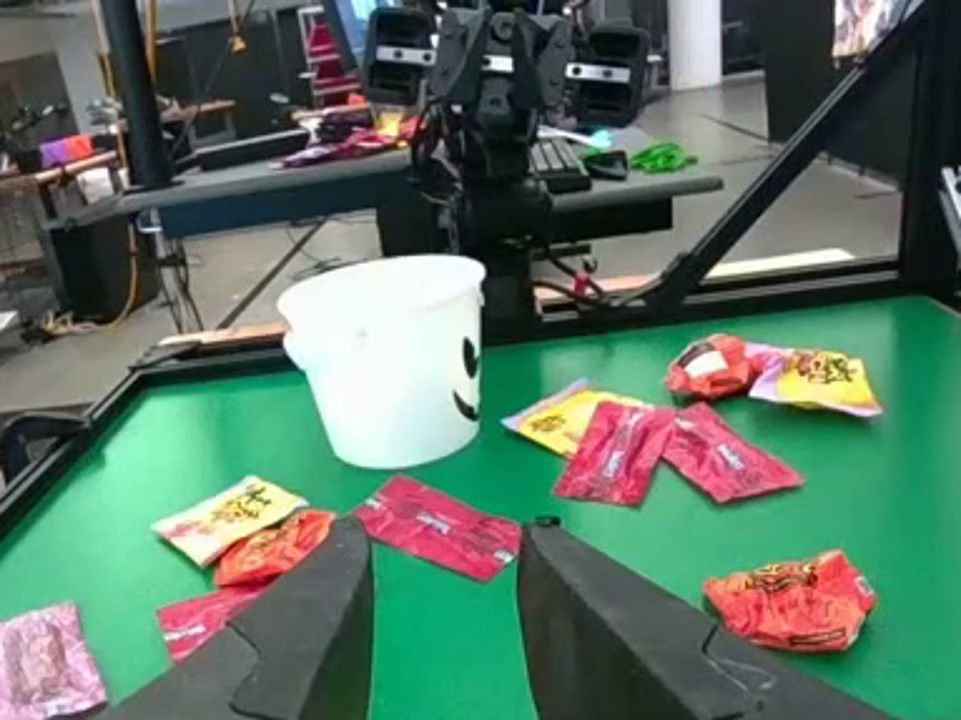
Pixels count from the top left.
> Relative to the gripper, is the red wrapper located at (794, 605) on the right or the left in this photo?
right
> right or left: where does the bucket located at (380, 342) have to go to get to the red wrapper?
right
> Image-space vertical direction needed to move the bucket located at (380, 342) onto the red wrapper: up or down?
down
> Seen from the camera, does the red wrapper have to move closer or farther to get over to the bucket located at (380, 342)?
farther
